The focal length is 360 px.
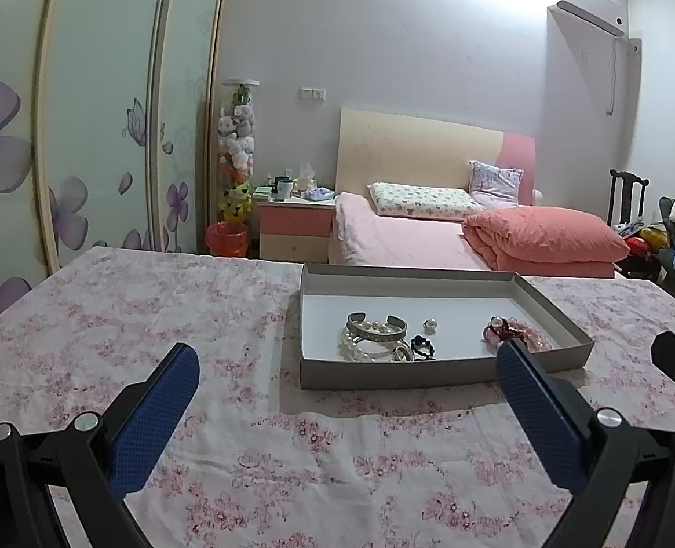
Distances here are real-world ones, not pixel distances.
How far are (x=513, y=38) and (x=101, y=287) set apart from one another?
286.7 centimetres

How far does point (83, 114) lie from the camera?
84.8cm

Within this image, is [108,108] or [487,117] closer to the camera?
[108,108]

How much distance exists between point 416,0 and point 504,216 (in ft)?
5.585

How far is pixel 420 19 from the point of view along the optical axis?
1.941m

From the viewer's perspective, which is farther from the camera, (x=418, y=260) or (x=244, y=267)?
(x=418, y=260)

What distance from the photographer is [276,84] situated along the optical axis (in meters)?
2.089

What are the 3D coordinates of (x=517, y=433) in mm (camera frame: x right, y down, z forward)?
(152, 141, 258)

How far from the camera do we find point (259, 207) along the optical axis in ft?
6.840

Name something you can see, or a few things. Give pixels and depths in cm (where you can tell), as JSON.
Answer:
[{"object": "pink floral cloth", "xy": [117, 329], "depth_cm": 34.3}, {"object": "nightstand", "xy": [294, 227], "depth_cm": 212.7}, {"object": "single pearl", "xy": [429, 326], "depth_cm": 41.7}, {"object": "folded pink quilt", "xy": [539, 236], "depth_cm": 126.7}, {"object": "grey shallow tray", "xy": [441, 375], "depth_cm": 31.0}, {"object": "silver cuff bangle", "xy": [376, 326]}]

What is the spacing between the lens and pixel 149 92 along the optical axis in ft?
4.157

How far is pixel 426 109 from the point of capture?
2205 millimetres

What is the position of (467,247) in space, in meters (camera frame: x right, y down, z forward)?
(0.615, -0.119, 1.618)

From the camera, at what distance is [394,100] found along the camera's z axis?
2173 mm

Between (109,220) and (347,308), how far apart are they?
114.7 cm

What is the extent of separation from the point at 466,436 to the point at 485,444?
0.018 m

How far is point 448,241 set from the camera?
1.667 meters

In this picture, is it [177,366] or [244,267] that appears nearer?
[177,366]
